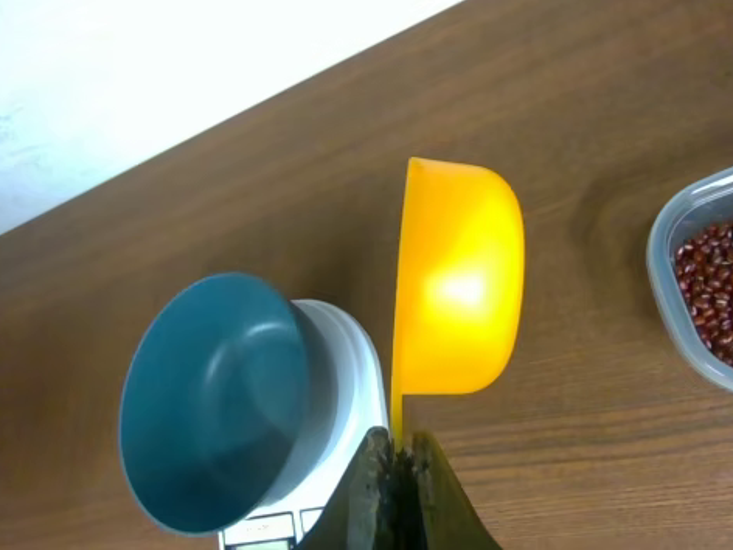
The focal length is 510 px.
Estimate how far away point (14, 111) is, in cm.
54.3
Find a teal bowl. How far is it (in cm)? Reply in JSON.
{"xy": [216, 395], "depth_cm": 40.3}
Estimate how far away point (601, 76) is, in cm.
39.8
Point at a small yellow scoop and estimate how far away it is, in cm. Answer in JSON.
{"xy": [444, 353], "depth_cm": 10.0}
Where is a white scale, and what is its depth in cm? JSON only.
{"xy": [347, 407], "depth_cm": 35.3}
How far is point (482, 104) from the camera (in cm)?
43.9
